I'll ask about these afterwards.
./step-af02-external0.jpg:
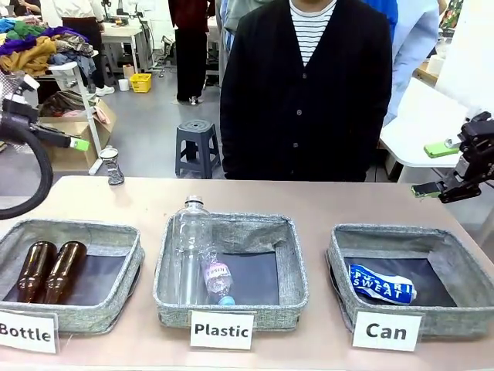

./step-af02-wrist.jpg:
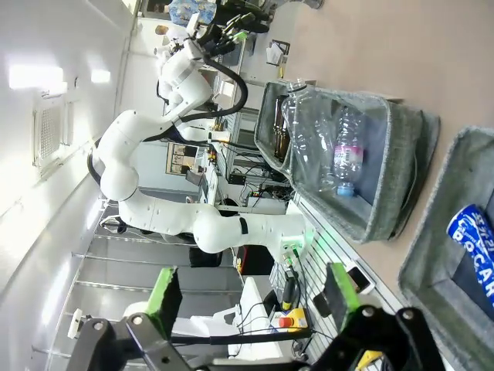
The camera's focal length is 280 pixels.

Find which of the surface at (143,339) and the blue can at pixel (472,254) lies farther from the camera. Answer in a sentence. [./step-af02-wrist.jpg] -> The more distant is the blue can at pixel (472,254).
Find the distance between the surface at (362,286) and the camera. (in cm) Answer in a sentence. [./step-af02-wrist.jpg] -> Its depth is about 62.0 centimetres.
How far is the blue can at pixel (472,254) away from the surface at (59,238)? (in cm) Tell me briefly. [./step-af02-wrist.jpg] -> Close to 375.3 centimetres.
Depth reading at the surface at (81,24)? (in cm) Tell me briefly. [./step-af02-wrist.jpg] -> 250.0 centimetres.
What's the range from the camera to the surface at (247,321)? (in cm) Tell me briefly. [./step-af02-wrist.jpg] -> Approximately 109.4 centimetres.
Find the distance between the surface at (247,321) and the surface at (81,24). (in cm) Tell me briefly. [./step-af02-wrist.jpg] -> Roughly 355.1 centimetres.
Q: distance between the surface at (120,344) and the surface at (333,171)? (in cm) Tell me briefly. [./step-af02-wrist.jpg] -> Roughly 56.0 centimetres.
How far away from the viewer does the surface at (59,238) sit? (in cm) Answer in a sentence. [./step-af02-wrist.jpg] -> I'd estimate 288.9 centimetres.
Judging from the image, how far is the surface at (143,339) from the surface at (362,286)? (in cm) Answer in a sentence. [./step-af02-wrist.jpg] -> My estimate is 65.3 centimetres.
